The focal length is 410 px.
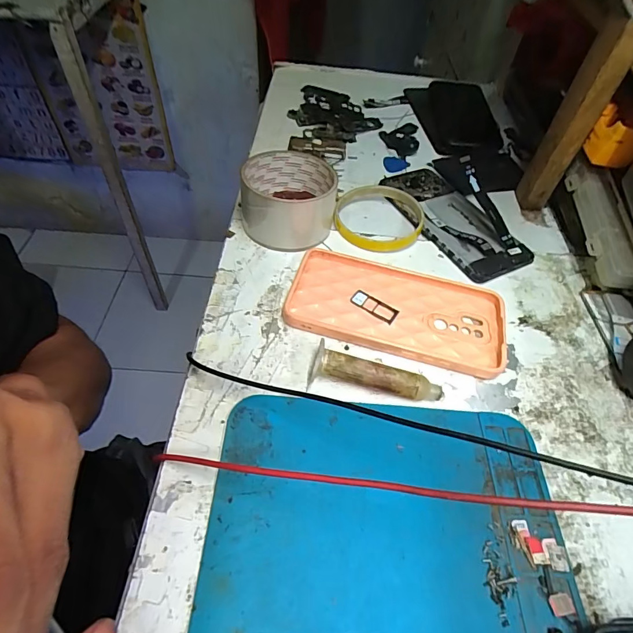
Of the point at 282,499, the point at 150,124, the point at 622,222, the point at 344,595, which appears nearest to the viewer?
the point at 344,595

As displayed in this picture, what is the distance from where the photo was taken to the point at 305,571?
21.2cm

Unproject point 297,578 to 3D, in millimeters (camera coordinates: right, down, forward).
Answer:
(-10, 135, 210)

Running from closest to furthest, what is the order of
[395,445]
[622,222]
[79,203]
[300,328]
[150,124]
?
1. [395,445]
2. [300,328]
3. [622,222]
4. [150,124]
5. [79,203]

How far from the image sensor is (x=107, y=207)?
161.2 centimetres

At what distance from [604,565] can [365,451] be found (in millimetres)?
143

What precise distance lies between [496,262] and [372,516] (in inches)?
9.56

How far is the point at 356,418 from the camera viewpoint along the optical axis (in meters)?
0.264

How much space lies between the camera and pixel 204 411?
26.0 centimetres

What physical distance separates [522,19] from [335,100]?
0.767 feet

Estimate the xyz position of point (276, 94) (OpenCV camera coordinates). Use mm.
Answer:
(-59, -326, 598)

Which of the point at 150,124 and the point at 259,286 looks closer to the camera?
the point at 259,286

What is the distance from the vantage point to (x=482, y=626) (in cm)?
20.4

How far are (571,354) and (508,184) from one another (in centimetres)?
21.5

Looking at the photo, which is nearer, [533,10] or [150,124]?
[533,10]

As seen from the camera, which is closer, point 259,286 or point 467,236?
point 259,286

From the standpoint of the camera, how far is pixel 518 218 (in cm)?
42.0

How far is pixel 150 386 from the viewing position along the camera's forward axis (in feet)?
4.241

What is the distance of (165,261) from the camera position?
1.616m

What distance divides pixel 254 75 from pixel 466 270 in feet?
3.815

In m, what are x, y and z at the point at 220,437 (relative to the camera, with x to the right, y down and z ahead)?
(-0.059, 0.075, 0.251)

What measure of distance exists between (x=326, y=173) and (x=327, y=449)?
0.240m

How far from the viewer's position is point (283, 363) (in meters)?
0.287
